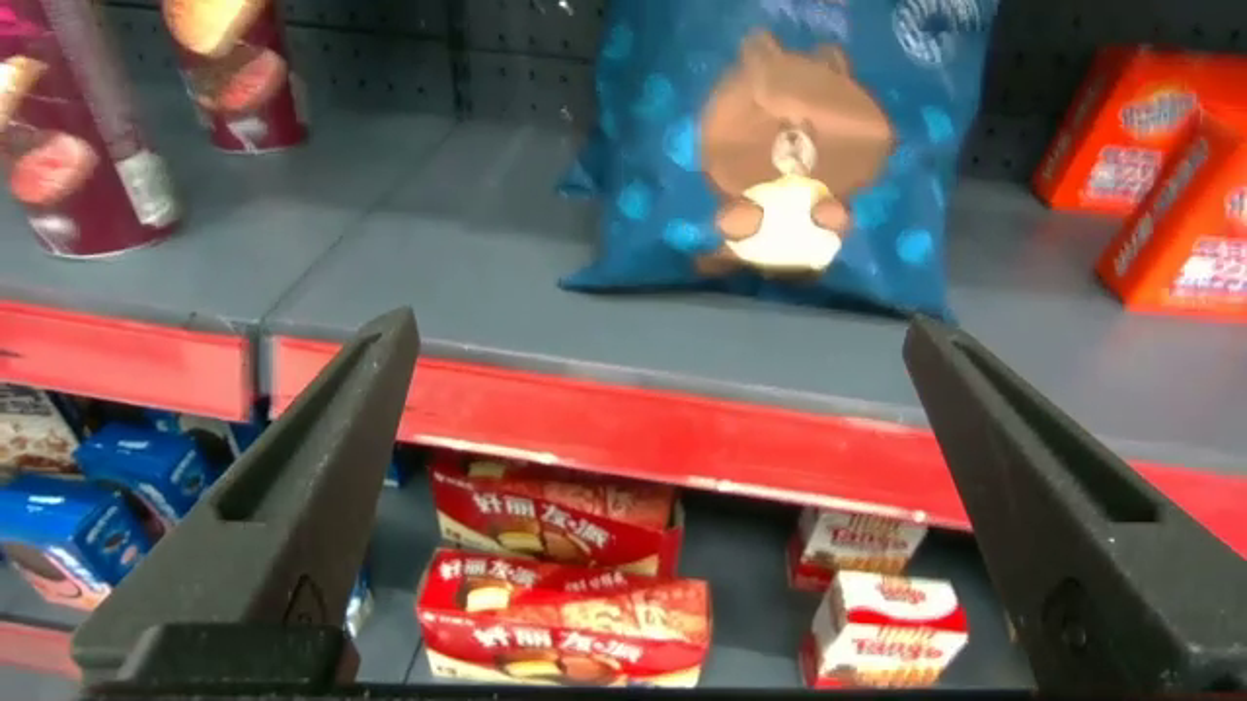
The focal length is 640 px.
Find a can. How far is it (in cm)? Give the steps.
Location: (244, 88)
Endpoints: (185, 85), (286, 57)
Span in the image = sqrt((286 - 185)**2 + (85 - 57)**2) = 105 px
Real span ~ 6.7 cm
Depth = focal length * real span / span in the image = 640 * 6.7 / 105 = 40.8 cm
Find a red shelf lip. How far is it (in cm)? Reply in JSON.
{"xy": [141, 363], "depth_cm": 30.1}
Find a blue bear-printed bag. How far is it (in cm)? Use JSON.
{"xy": [790, 106], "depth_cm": 27.8}
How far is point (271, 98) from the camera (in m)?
0.43
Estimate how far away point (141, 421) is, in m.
0.61
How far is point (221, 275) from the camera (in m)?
0.33
